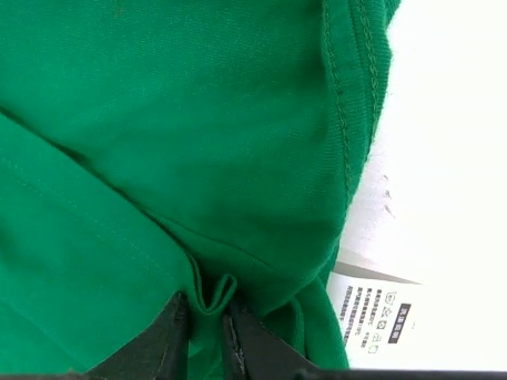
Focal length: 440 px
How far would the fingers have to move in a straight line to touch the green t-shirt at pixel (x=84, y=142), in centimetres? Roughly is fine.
The gap is 7 centimeters.
